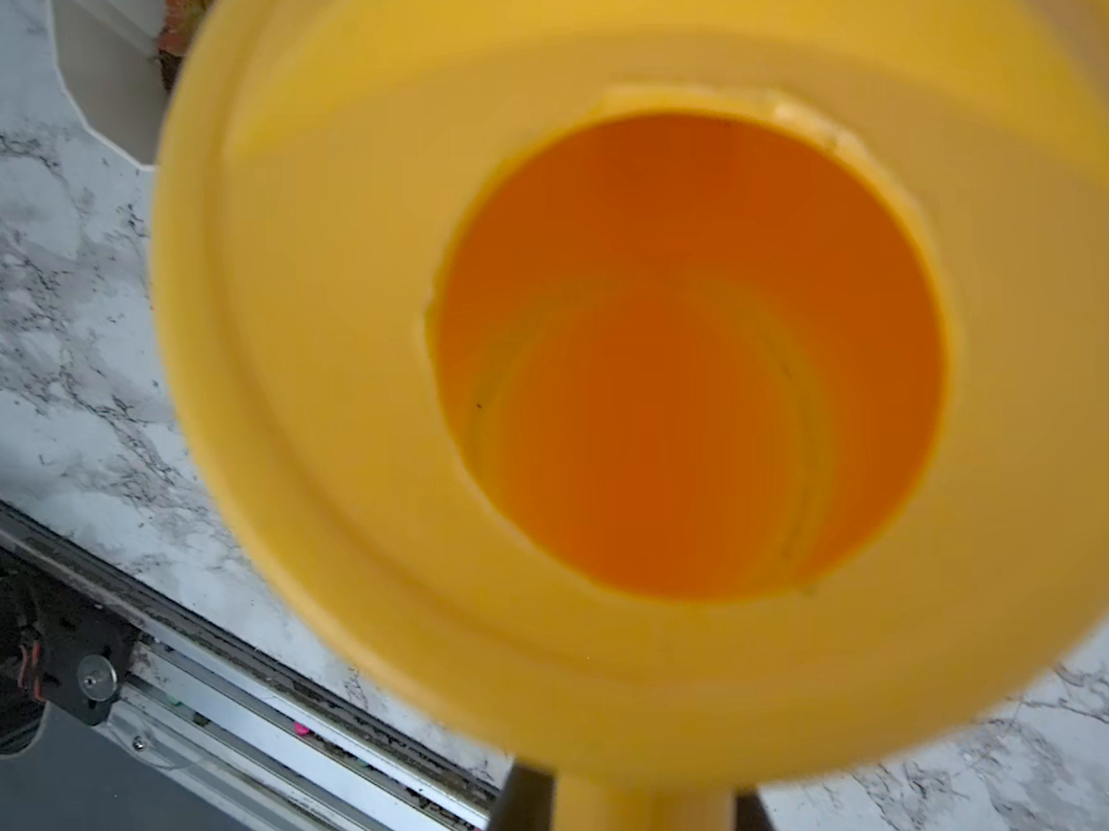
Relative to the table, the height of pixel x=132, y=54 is 105 millimeters.
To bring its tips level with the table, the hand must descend 269 millimeters.
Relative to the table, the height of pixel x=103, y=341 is 0 millimeters.
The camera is 360 millimeters above the table.
